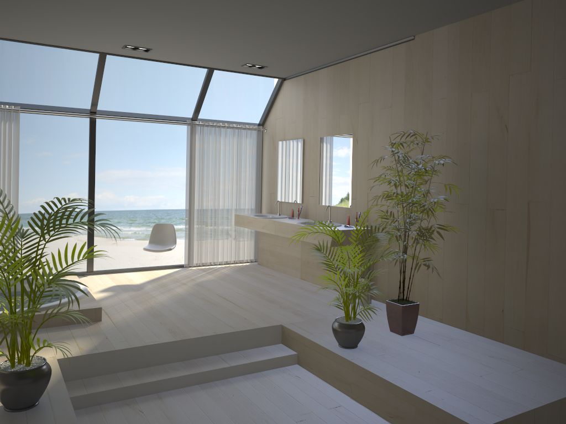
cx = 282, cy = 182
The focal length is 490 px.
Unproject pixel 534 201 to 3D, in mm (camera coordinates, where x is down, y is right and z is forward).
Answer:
(143, 1935, 3768)

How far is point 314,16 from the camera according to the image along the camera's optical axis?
434cm

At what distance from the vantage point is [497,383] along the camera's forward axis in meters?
3.17

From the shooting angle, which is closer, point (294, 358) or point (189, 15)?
point (294, 358)

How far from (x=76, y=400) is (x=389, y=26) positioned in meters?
3.99

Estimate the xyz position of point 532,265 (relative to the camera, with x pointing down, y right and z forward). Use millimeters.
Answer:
(642, 1923, 3771)

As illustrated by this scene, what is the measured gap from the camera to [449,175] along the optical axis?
14.7 feet

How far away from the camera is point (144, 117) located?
6.67 m

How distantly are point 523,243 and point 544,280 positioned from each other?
0.31 meters

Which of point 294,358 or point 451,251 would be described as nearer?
point 294,358

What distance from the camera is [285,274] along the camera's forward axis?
22.0 ft

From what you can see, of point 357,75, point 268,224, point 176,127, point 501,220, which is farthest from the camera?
point 176,127

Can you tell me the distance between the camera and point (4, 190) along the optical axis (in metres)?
5.74

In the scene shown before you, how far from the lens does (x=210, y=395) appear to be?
3521 mm

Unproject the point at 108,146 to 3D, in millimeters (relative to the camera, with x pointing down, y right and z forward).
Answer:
(-1197, -5777, 16210)

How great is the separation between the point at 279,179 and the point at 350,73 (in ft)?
6.64

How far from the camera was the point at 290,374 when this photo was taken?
154 inches

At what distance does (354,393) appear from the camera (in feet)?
11.4

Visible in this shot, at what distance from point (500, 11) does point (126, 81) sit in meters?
14.4

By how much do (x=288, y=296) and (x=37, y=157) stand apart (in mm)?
12630

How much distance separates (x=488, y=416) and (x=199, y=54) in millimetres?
4666

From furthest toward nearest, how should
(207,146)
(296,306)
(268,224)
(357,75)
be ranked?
(207,146)
(268,224)
(357,75)
(296,306)
